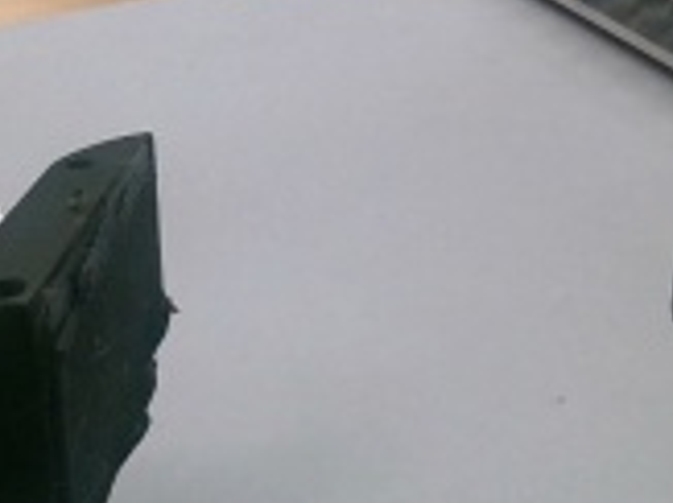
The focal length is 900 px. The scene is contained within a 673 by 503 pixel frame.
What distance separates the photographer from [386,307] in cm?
27.9

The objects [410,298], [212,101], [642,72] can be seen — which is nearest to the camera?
[410,298]

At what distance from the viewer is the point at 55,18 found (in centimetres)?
40.6

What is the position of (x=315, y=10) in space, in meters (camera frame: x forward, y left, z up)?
(0.432, 0.010, 0.118)

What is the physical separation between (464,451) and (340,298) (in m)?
0.06

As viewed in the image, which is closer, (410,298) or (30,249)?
(30,249)

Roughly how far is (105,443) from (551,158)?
291 mm

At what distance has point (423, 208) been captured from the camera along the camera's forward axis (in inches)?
12.54

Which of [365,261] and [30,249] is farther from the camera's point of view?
[365,261]

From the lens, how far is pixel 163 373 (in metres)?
0.25

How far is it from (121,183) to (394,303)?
196 millimetres

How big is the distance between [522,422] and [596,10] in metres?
0.25

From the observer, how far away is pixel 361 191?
32.4 centimetres

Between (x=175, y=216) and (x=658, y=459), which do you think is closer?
(x=658, y=459)

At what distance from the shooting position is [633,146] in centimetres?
36.1

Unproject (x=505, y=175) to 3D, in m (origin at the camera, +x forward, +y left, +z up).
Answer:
(0.339, -0.064, 0.029)

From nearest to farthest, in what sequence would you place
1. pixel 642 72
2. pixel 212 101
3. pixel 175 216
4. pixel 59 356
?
pixel 59 356
pixel 175 216
pixel 212 101
pixel 642 72

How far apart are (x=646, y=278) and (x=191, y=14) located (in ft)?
0.79

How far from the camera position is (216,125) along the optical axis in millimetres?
349

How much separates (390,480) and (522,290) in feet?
0.29

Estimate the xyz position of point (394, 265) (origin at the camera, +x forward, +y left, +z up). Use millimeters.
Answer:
(294, -19, -4)

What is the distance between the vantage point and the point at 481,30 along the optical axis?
0.43m

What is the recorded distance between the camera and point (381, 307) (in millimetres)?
279
